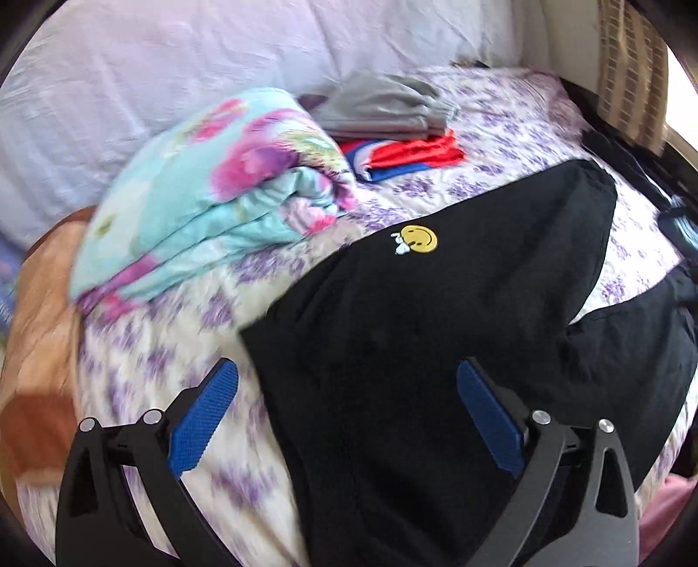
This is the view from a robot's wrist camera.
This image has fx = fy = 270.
Straight-line distance, the spot at (429, 378) to the spot at (180, 203) in cm? Round it.
31
Straight-line distance, the spot at (275, 236) to the spot at (363, 241) in cm? Round it.
10
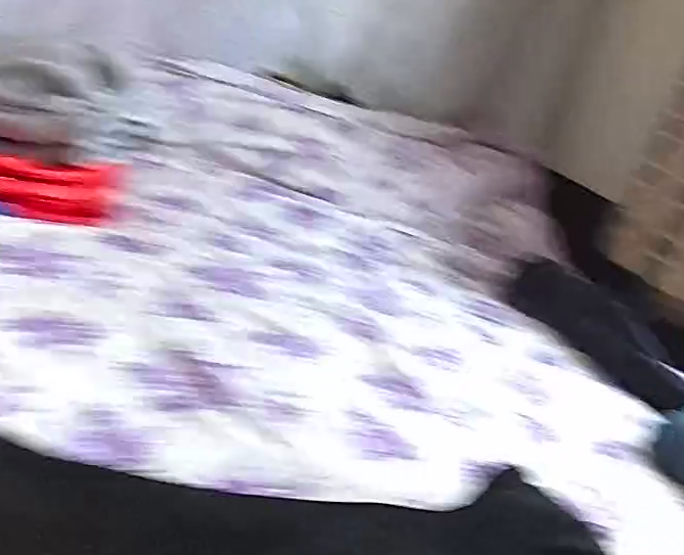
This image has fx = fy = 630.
Straight-line distance, the spot at (455, 214) to the spot at (42, 351) in cm? Round it.
70
Straight-line distance, the spot at (99, 94) to the spot at (644, 489) in cm? Round it.
58
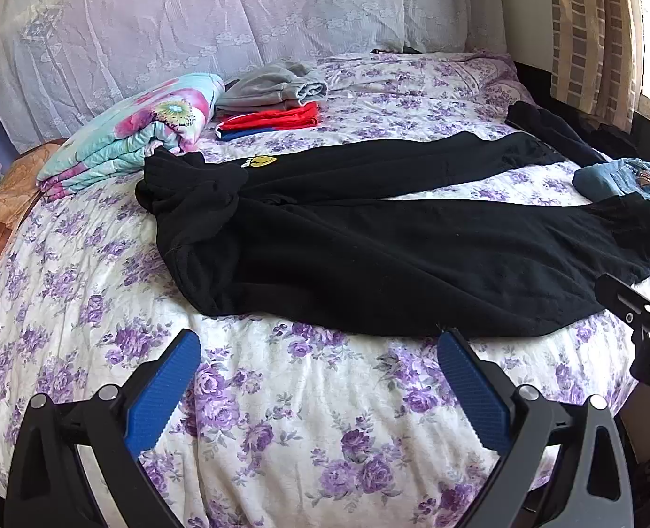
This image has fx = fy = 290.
Straight-line distance, the spot at (240, 243) to the spot at (484, 417) in cm? Round it.
25
Straight-line distance, the spot at (431, 386) to the spot at (253, 218) in cm? Round it.
22
